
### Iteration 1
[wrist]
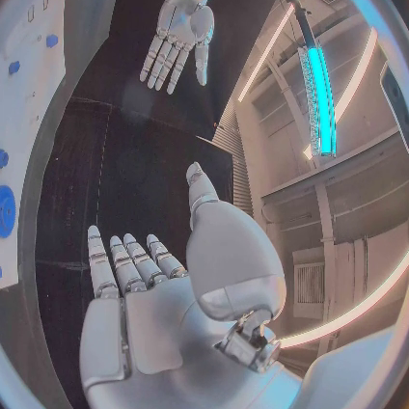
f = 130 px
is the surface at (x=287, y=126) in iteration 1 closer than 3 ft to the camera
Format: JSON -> {"answer": false}
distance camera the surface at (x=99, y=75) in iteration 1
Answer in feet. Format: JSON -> {"answer_ft": 1.6}

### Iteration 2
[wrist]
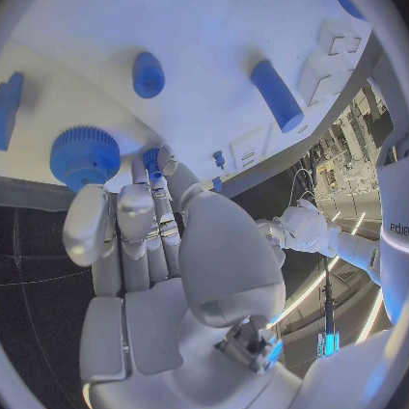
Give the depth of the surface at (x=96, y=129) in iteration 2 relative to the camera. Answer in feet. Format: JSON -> {"answer_ft": 0.2}
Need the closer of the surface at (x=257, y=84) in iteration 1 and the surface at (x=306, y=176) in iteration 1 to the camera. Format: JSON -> {"answer": "surface at (x=306, y=176) in iteration 1"}

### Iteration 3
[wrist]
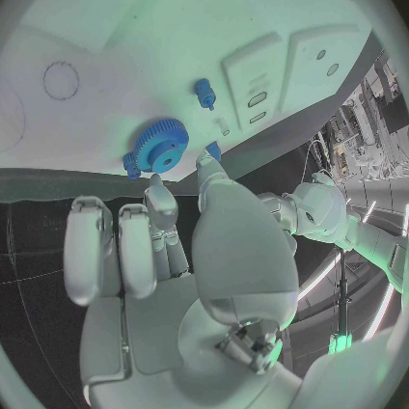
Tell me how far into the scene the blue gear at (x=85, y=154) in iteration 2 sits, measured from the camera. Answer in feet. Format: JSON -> {"answer_ft": 0.2}

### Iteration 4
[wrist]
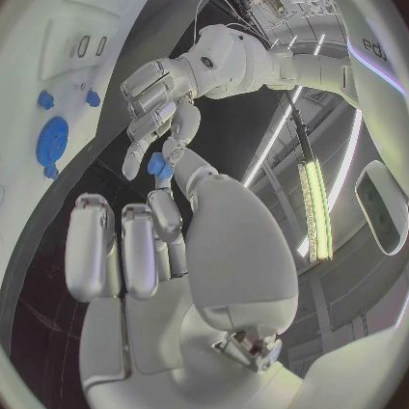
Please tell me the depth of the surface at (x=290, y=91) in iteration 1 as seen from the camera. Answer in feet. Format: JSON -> {"answer_ft": 5.2}

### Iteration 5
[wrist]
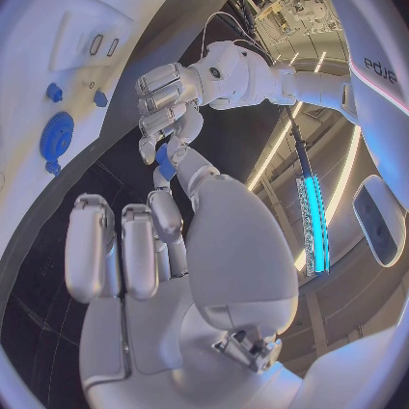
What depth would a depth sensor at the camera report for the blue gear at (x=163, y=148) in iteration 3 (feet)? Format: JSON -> {"answer_ft": 0.4}
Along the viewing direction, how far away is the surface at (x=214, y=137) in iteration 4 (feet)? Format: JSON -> {"answer_ft": 3.6}
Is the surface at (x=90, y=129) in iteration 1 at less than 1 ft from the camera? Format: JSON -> {"answer": false}
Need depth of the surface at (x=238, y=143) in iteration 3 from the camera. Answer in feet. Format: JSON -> {"answer_ft": 0.8}
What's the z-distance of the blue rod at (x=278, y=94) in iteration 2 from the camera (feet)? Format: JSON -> {"answer_ft": 0.2}
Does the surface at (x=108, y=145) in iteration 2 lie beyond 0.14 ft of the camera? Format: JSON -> {"answer": true}
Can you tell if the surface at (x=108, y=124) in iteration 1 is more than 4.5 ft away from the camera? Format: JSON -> {"answer": false}
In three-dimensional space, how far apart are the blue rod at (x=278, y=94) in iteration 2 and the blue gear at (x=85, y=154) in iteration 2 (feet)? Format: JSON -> {"answer_ft": 0.5}
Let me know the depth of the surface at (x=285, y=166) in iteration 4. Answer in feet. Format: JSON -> {"answer_ft": 8.4}
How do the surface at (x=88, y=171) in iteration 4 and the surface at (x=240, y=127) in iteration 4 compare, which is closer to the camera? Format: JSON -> {"answer": "surface at (x=88, y=171) in iteration 4"}
